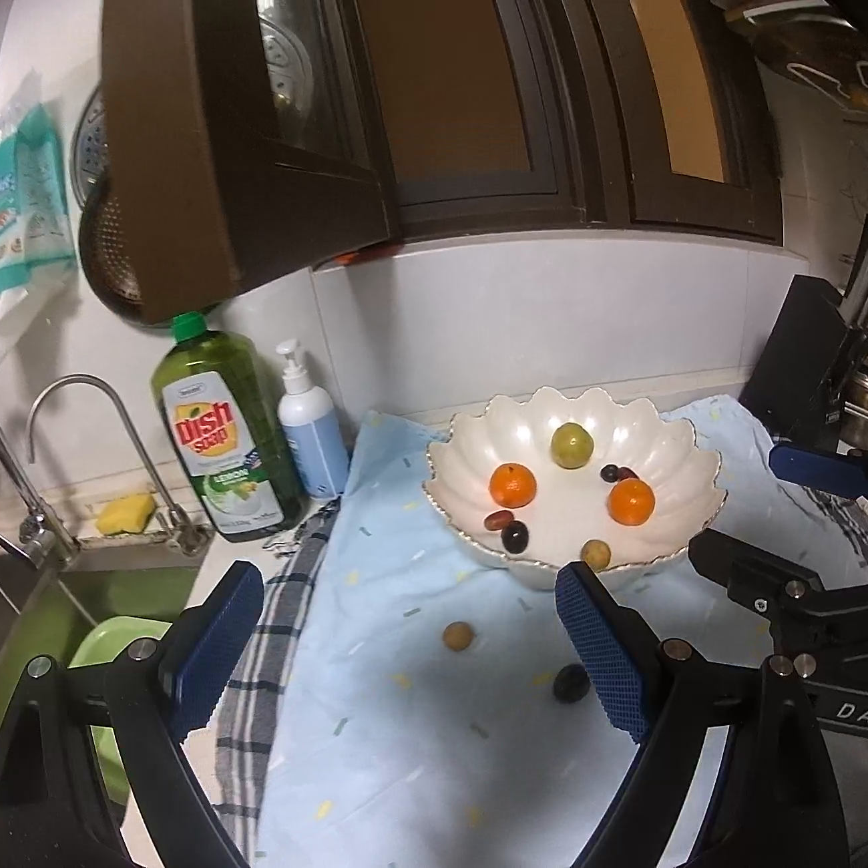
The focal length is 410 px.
Query: If the image is rotated 180 degrees, which side of the white pump bottle at column 310, row 427 does the small brown fruit at column 459, row 635 end up on: left or right?
A: left
B: right
Result: A: left
Query: To reach the white scalloped bowl at column 674, row 460 from the image centre, should the gripper move towards or away from the image's right edge?
A: towards
B: away from
Result: A: towards
Query: If a lamp at the camera lit two equally pale objects, which would get less light, the small brown fruit at column 459, row 635 or the white pump bottle at column 310, row 427?
A: the small brown fruit
B: the white pump bottle
Result: B: the white pump bottle
